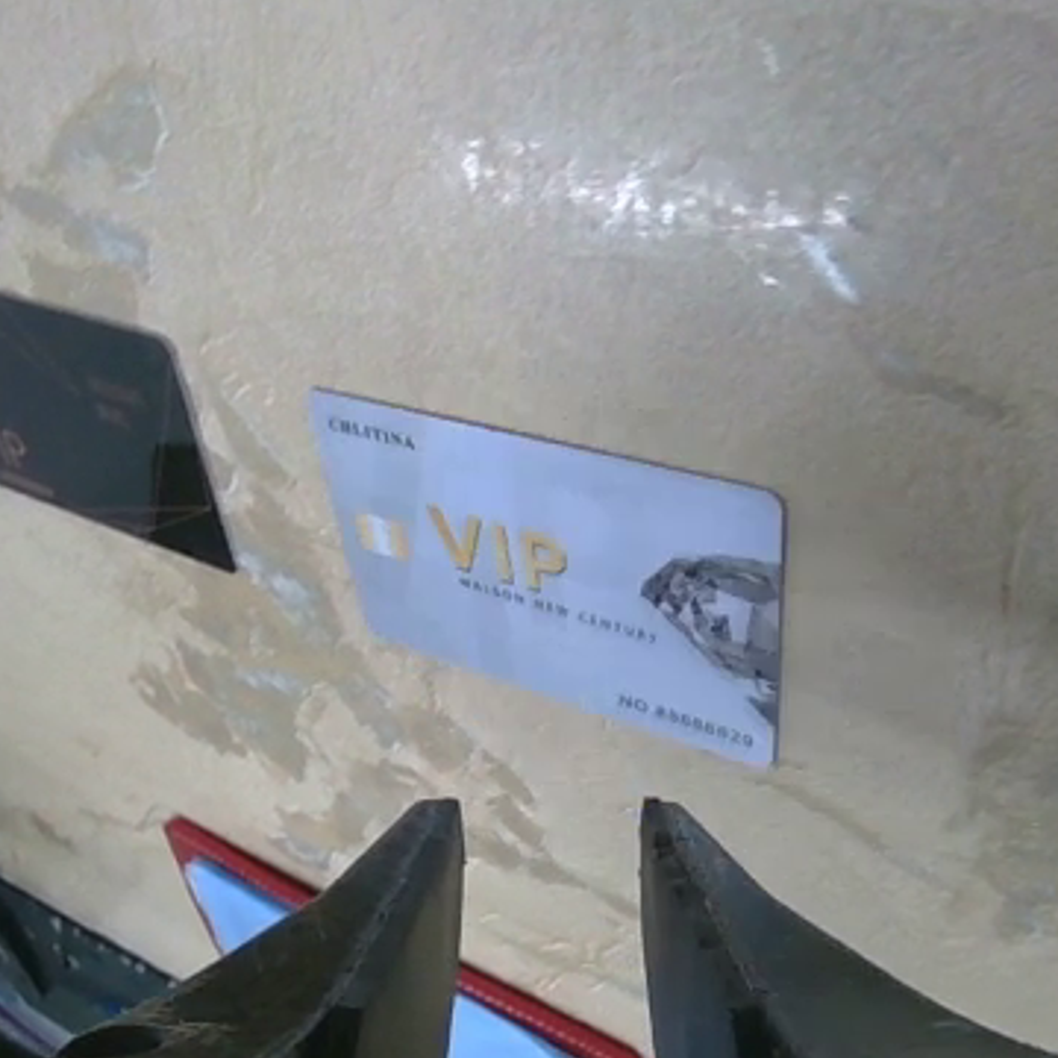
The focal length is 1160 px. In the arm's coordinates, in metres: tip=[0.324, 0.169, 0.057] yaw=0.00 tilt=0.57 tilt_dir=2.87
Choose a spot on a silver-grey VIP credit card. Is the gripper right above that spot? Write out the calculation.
Silver-grey VIP credit card: at (601, 580)
Going straight down, the gripper lands at: (703, 629)
Error right in the image ≈ -0.019 m
Error up in the image ≈ 0.002 m
Image right, in the arm's axes = (cos(yaw), sin(yaw)) = (cos(0.00), sin(0.00)) = (1.000, 0.000)
Image up, in the arm's axes = (-sin(yaw), cos(yaw)) = (0.000, 1.000)
Move = error right × image right + error up × image up = -0.019 × (1.000, 0.000) + 0.002 × (0.000, 1.000) = (-0.019, 0.002) m
New position = tip + move = (0.324, 0.169) + (-0.019, 0.002) = (0.305, 0.171) m
Length of the move = √((-0.019)² + 0.002²) = 0.019 m
Lined up (within 0.02 m)? 0.019 < 0.02, so yes
